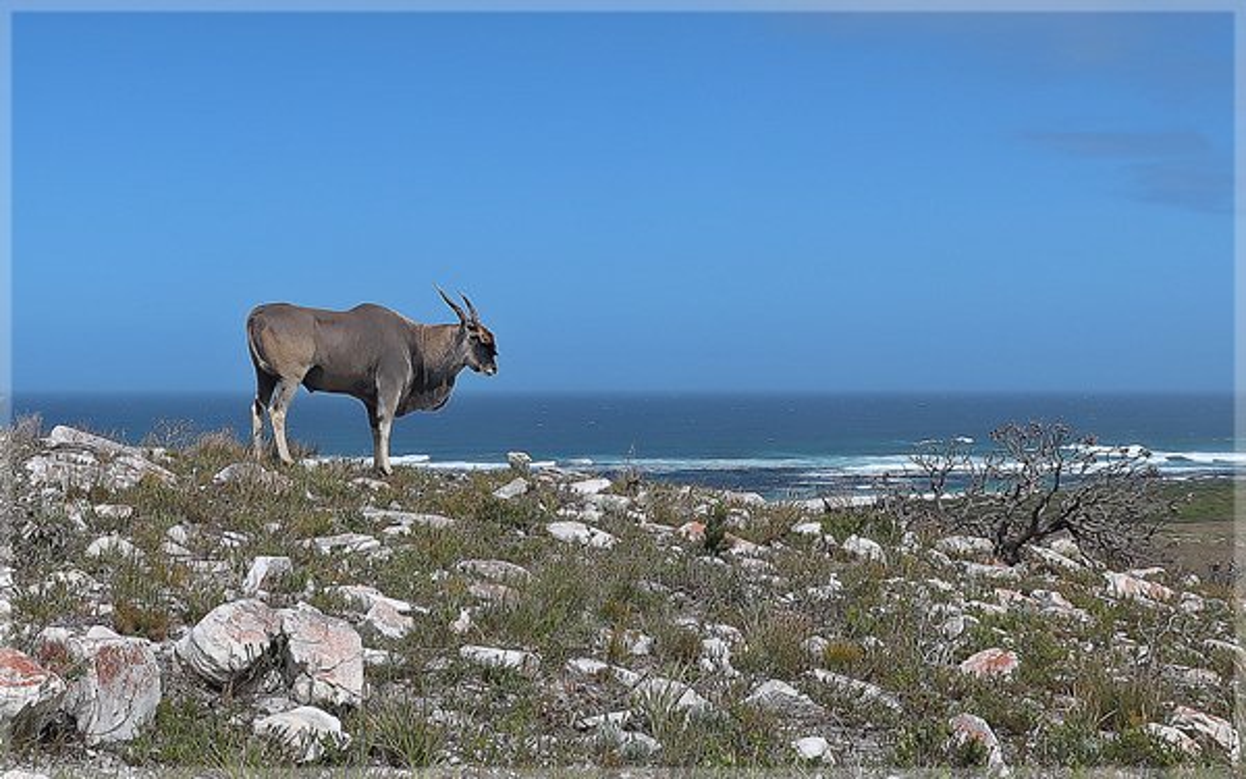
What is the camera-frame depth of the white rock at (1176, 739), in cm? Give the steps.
Opposite edges: (1145, 725), (1200, 750)
Actual size across the line of sight ≈ 35.2 cm
Apparent size = √((1200 − 1145)² + (750 − 725)²) = 60 px
Focal length ≈ 1240 px
Distance from the camera = focal length × actual size ÷ apparent size = 1240 × 35.2 ÷ 60 = 727.5 cm
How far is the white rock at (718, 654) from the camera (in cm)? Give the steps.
Opposite edges: (718, 637), (718, 675)
Actual size across the line of sight ≈ 24.5 cm
Apparent size = 675 − 637 = 38 px
Distance from the camera = focal length × actual size ÷ apparent size = 1240 × 24.5 ÷ 38 = 799.5 cm
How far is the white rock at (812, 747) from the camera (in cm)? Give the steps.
Opposite edges: (793, 748), (831, 748)
Actual size across the line of sight ≈ 19.7 cm
Apparent size = 831 − 793 = 38 px
Distance from the camera = focal length × actual size ÷ apparent size = 1240 × 19.7 ÷ 38 = 642.8 cm
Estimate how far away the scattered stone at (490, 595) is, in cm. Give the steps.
Opposite edges: (468, 590), (519, 597)
Actual size across the line of sight ≈ 38.4 cm
Apparent size = √((519 − 468)² + (597 − 590)²) = 51 px
Distance from the camera = focal length × actual size ÷ apparent size = 1240 × 38.4 ÷ 51 = 933.6 cm
